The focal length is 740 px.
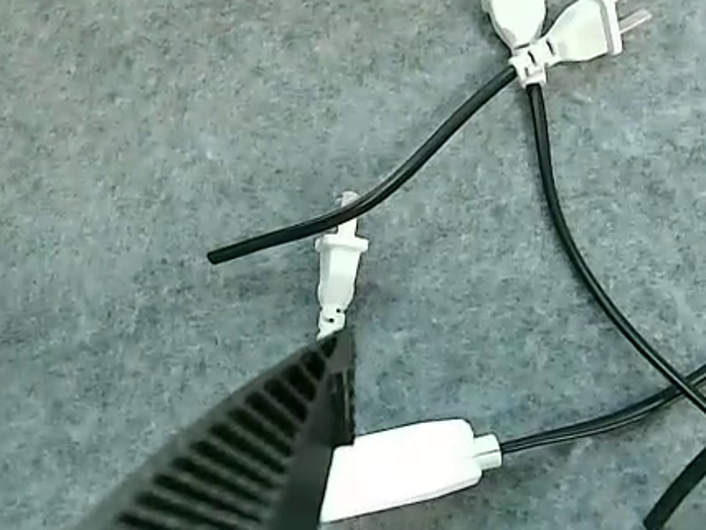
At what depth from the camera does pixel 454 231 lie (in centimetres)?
25.3

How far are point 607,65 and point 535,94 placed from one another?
29 mm

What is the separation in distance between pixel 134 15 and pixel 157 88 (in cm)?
3.5

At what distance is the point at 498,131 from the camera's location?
0.259 m

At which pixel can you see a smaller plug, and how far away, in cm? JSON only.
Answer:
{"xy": [338, 265], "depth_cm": 24.1}

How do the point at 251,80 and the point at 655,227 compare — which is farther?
the point at 251,80

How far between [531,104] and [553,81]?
1.4 centimetres

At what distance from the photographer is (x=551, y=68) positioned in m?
0.261

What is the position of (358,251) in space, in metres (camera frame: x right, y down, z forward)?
(0.002, -0.004, 0.241)

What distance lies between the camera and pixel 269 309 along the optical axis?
0.259 meters

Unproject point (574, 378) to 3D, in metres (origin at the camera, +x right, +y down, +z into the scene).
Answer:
(0.070, 0.036, 0.235)

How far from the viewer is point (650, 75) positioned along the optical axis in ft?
0.830

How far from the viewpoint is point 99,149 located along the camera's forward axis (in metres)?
0.288

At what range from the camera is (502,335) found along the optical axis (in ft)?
0.794

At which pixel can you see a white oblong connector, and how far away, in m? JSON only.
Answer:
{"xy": [400, 468], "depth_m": 0.211}

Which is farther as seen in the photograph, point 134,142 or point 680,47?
point 134,142

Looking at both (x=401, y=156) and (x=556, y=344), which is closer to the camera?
(x=556, y=344)

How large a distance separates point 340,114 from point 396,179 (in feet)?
0.142

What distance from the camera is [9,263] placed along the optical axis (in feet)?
0.930
